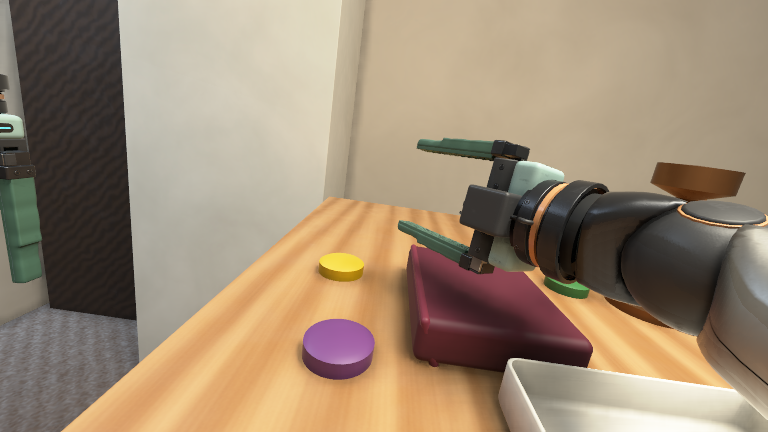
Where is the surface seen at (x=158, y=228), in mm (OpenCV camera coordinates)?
(-643, 36, 894)

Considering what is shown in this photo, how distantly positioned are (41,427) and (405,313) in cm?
122.5

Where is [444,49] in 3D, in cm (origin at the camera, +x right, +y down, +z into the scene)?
(22.1, -60.8, 114.6)

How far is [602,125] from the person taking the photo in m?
1.189

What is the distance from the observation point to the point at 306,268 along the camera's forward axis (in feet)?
1.282

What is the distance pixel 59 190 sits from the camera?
1224 millimetres

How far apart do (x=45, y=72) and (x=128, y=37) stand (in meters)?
0.675

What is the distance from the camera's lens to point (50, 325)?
125.5 centimetres

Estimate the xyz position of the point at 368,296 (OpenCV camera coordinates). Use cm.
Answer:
(-1.7, 8.9, 34.5)

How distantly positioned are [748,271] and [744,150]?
1656 millimetres

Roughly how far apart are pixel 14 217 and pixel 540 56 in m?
1.372

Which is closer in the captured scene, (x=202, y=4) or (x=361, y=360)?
(x=361, y=360)

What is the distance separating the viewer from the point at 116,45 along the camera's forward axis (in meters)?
1.089

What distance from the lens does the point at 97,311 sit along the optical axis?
134.9cm

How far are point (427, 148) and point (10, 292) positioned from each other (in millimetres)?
1804

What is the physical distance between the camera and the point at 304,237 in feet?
1.633

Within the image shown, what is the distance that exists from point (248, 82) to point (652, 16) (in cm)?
136.6

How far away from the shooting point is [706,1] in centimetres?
108.0

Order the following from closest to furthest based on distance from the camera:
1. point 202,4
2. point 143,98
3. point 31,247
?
1. point 31,247
2. point 202,4
3. point 143,98

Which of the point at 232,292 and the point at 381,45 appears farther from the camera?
the point at 381,45

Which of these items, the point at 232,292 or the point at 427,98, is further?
the point at 427,98

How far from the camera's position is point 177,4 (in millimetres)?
754

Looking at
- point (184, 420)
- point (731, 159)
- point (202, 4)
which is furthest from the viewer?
point (731, 159)
